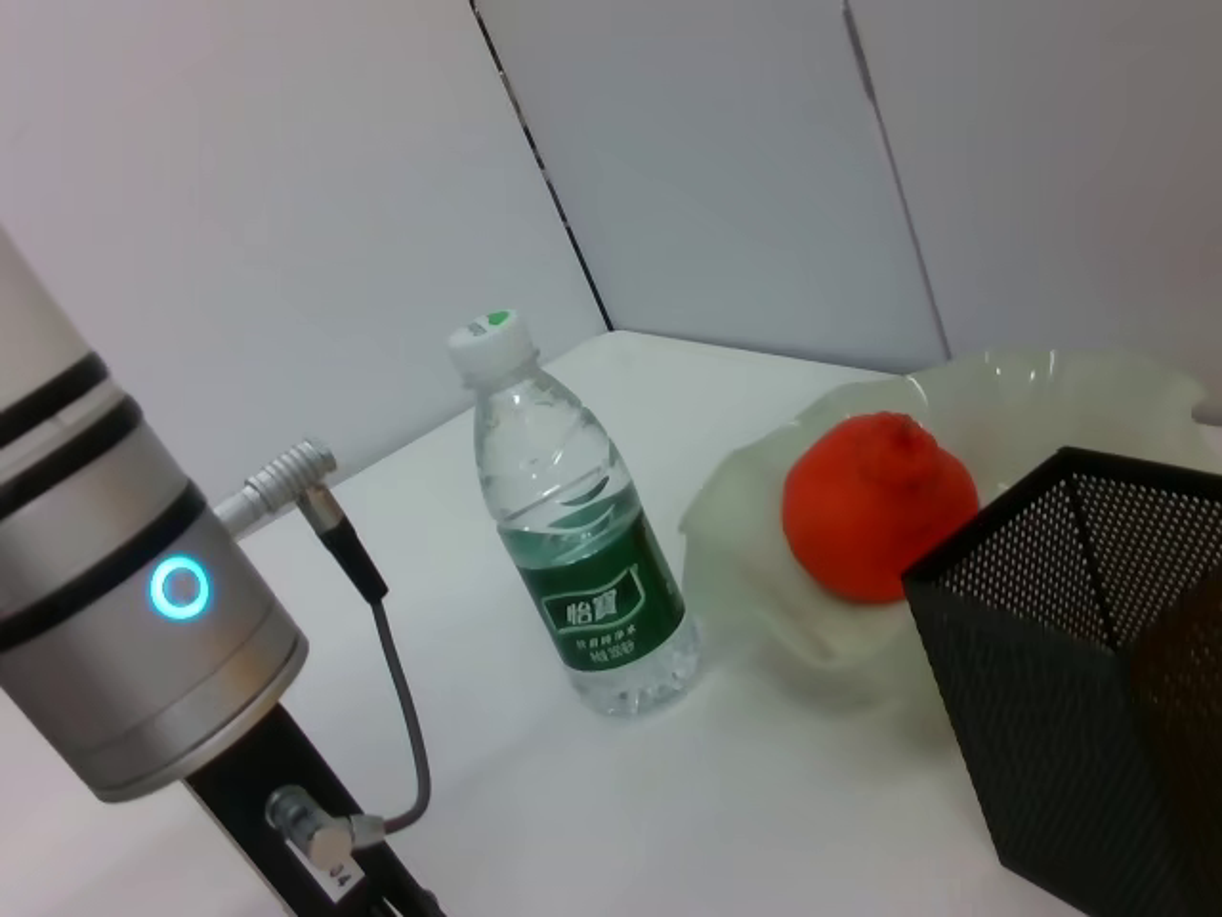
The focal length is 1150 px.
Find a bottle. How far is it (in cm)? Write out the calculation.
Pixel: (562, 501)
Edge pixels: (481, 317), (654, 706)
Span in pixels = sqrt((654 - 481)**2 + (706 - 317)**2) = 426 px
True span ~ 18.0 cm
Depth = focal length * true span / span in pixels = 1150 * 18.0 / 426 = 48.6 cm
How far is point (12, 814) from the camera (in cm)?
63.8
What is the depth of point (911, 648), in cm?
39.9
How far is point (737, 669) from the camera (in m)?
0.501
